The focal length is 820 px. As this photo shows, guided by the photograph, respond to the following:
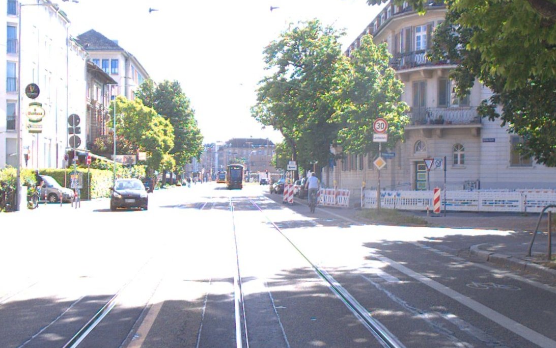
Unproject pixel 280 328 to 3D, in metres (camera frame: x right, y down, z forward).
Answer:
(0.03, 1.53, 8.56)

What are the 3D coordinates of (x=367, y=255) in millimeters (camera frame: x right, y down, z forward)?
(1868, 1603, 17157)

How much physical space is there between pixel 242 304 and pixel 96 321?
1922mm

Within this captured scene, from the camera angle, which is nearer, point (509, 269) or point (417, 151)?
point (509, 269)

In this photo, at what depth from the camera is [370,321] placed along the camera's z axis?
30.1ft

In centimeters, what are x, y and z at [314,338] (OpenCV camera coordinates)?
(36, 152, 797)

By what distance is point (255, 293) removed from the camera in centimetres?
1124

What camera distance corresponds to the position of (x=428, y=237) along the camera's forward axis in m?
23.4

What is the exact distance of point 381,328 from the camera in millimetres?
8710

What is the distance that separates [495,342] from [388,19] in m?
53.4

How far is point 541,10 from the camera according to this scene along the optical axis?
1457 centimetres

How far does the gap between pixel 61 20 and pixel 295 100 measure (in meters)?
30.1

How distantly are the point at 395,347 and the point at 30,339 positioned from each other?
349 cm

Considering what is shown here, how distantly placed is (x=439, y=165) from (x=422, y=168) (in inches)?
144

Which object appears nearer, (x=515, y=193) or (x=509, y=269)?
(x=509, y=269)

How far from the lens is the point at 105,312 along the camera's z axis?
9723mm

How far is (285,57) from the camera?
58255mm

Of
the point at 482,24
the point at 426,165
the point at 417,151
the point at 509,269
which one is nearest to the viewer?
the point at 509,269

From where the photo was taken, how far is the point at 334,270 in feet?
46.4

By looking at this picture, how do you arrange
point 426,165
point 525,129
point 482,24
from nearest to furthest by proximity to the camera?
1. point 482,24
2. point 525,129
3. point 426,165

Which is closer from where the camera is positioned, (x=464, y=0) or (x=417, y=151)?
(x=464, y=0)

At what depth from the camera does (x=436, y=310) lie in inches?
388

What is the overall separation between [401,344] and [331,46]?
153ft
